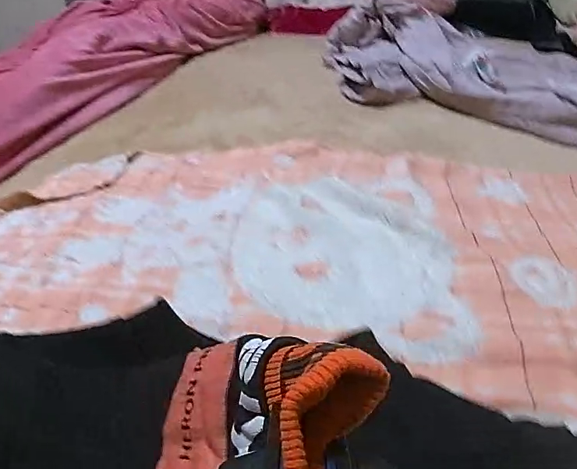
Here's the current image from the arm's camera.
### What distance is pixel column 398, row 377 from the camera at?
25.1 centimeters.

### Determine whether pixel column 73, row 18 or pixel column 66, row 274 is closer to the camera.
Pixel column 66, row 274.

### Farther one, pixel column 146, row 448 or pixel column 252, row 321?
Pixel column 252, row 321.

